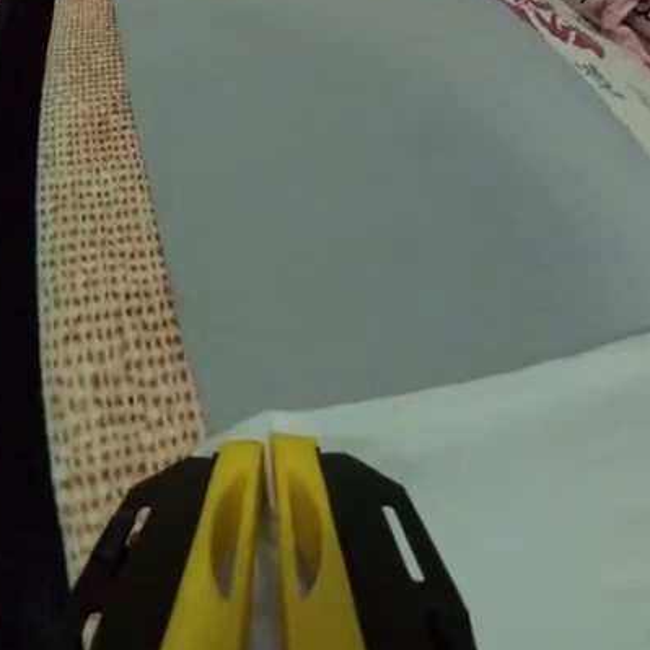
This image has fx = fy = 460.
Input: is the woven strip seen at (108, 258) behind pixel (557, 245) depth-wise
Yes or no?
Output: No.
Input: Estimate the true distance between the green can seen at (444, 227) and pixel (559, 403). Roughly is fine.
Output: No green can in view.
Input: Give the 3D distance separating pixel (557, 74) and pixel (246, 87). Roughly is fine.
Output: Around 18 inches.
